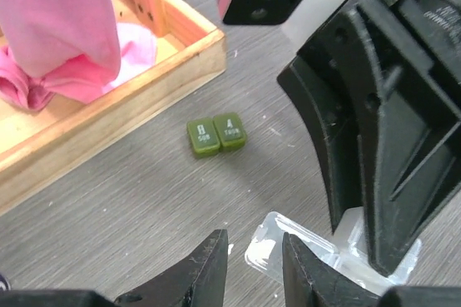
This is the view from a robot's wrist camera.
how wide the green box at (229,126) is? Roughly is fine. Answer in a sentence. The true width of the green box at (229,126) is 0.03 m.
